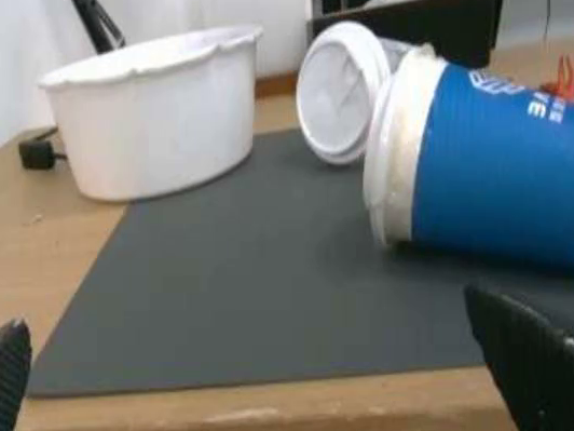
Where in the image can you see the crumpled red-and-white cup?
Not in frame

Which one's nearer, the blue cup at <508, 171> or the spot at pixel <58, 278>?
blue cup at <508, 171>

